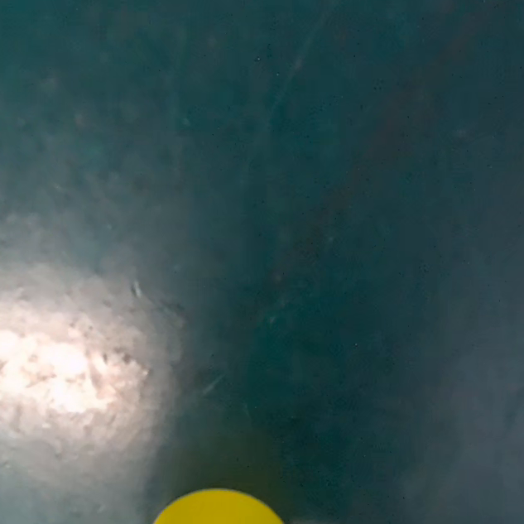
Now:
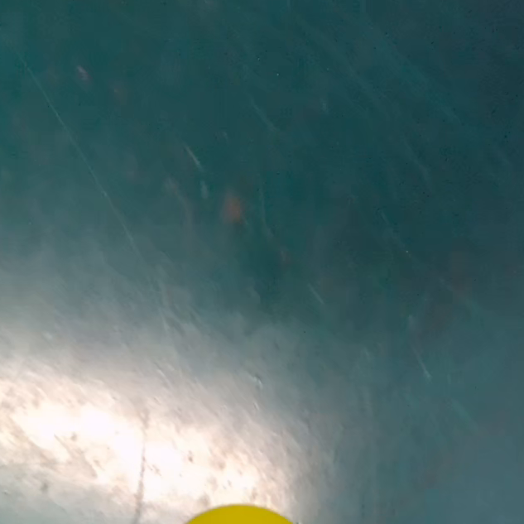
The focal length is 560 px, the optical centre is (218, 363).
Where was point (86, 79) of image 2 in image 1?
out of view
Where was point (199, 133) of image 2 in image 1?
out of view
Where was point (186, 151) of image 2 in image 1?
out of view
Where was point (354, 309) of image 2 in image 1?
out of view
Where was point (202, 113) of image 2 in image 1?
out of view
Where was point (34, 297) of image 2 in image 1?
out of view
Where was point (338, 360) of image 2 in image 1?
out of view
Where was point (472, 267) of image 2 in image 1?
out of view
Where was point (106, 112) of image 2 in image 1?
out of view
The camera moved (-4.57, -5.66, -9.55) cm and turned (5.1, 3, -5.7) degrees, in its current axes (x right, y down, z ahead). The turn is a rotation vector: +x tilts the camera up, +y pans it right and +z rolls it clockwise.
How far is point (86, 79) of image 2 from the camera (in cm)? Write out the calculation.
In image 1: out of view, so can't triangulate
Depth: about 15.4 cm
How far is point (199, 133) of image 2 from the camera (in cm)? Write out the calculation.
In image 1: out of view, so can't triangulate
Depth: about 15.7 cm
